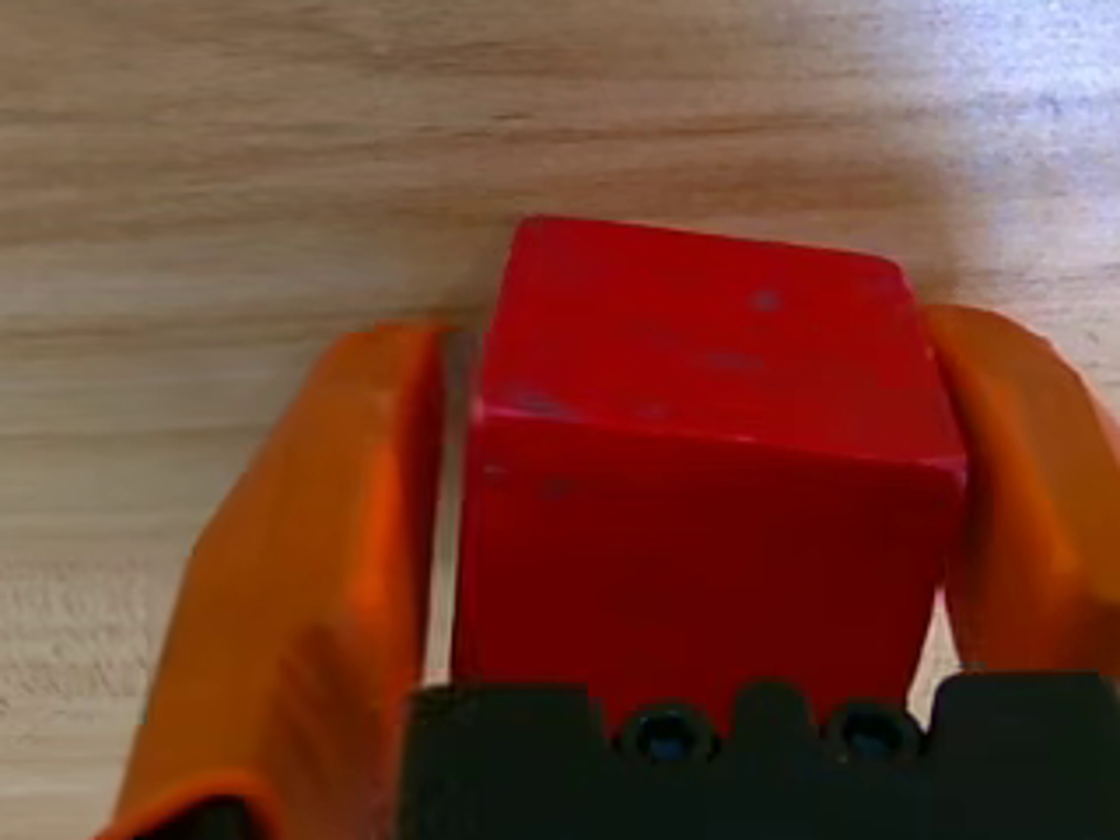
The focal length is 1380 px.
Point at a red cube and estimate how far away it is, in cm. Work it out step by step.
Pixel: (715, 470)
Edges: (466, 457), (963, 512)
Size in pixels = √((963 − 466)² + (512 − 457)²) = 500 px
True size ≈ 4.0 cm
Distance from the camera = focal length × true size / size in pixels = 1380 × 4.0 / 500 = 11.0 cm
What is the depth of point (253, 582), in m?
0.104
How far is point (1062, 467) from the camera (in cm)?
11.1
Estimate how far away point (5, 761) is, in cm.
18.2
